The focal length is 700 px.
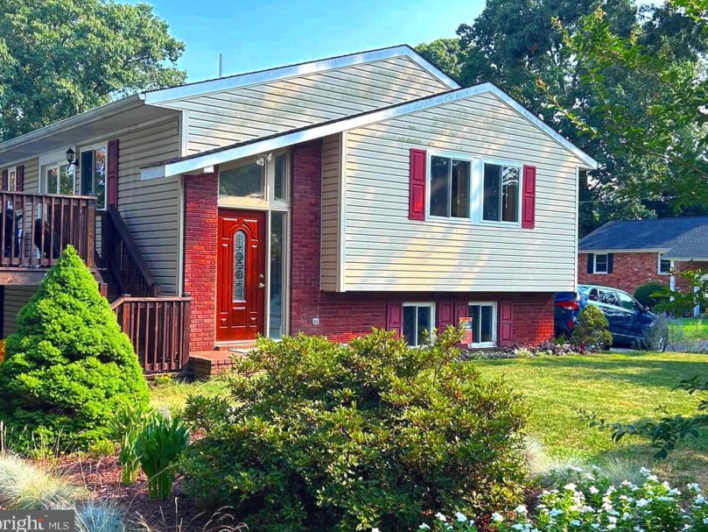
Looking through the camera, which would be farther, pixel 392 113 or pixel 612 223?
pixel 612 223

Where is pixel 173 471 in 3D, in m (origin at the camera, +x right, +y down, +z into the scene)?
(-1.25, 1.42, 4.83)

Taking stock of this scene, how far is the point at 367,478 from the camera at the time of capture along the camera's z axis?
4.37m

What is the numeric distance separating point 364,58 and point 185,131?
437cm

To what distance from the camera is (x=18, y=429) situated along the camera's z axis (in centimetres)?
605

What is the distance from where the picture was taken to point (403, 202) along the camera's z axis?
13.1 metres

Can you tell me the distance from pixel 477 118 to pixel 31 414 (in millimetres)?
10579

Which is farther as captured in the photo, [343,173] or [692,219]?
[692,219]

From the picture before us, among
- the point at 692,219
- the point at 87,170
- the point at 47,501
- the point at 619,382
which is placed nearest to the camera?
the point at 47,501

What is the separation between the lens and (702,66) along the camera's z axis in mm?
33958

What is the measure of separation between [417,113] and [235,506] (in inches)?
401

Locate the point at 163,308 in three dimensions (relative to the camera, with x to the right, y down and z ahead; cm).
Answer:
(-289, 65, 1058)

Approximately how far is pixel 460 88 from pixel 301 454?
11.2 meters

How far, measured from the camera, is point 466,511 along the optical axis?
13.9 ft

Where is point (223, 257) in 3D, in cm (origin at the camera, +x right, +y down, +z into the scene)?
(-224, -15, 1202)

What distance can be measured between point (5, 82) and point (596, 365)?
1150 inches

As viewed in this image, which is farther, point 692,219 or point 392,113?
point 692,219

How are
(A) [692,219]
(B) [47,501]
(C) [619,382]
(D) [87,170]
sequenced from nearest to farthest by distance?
(B) [47,501] → (C) [619,382] → (D) [87,170] → (A) [692,219]

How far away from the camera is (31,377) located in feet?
20.1

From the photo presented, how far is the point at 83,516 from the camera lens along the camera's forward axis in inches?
169

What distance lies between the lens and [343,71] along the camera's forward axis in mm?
13600

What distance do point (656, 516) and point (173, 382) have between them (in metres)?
7.66

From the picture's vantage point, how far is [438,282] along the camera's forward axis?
44.9 feet
